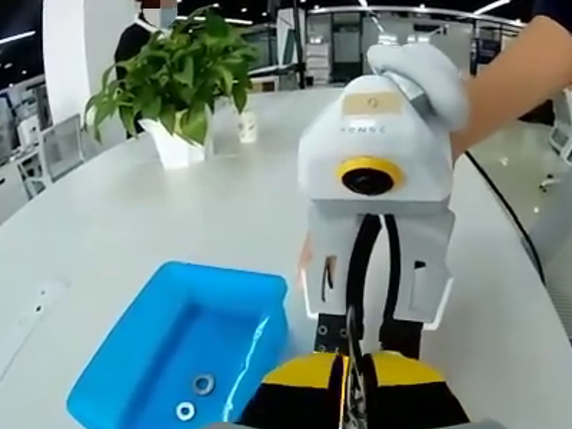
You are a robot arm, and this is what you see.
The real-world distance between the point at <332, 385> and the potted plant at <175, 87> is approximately 57.7 centimeters.
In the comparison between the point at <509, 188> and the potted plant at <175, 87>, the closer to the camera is the potted plant at <175, 87>.
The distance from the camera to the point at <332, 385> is 8.6 centimeters.
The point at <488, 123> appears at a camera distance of 19.1 centimeters.
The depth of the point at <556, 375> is 13.6 centimeters.
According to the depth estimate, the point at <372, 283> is 27.6 centimeters from the camera.
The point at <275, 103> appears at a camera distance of 130.8 centimeters.
